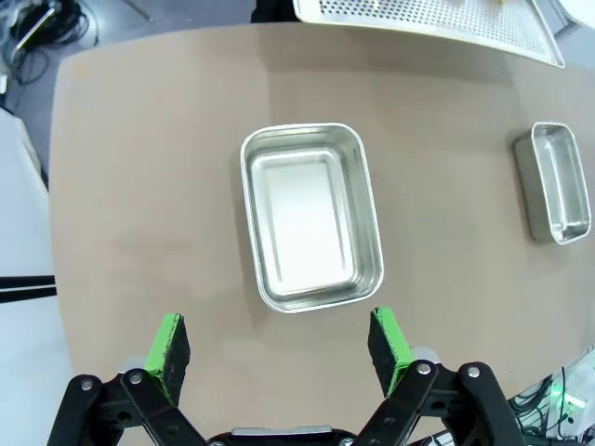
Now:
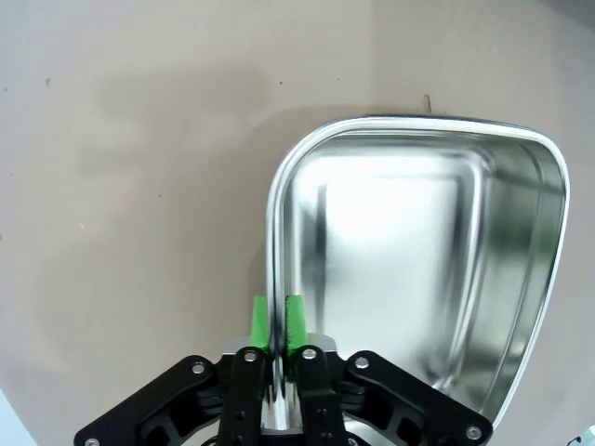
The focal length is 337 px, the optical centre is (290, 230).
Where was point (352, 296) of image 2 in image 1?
[269, 217]
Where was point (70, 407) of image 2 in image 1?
[118, 311]
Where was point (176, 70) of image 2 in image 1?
[191, 131]
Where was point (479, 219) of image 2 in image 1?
[325, 177]
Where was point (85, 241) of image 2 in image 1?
[150, 201]
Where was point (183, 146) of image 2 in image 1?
[195, 159]
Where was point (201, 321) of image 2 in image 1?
[201, 235]
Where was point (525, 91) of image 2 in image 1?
[342, 119]
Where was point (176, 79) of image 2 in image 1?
[191, 135]
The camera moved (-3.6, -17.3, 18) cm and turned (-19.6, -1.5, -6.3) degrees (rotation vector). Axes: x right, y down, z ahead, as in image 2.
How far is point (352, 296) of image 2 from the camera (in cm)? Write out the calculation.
In image 1: (269, 217)
Lens distortion: small
Without the rotation = (269, 217) rotated by (19.6, 1.5, 6.3) degrees = (285, 93)
Disparity in y = 93 - 296 = -203 px
Pixels from centre = 93 - 230 = -137 px
Depth = (focal length * move down - pixels from centre * move ahead) / disparity = (337 * (-17.3) - (-137) * 18) / (-203) = (-5830.1 - (-2466)) / (-203) = -3364.1 / (-203) = 16.6 cm
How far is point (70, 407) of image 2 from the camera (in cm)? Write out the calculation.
In image 1: (118, 311)
Lens distortion: too large to triangulate
Estimated depth ≈ 17.6 cm
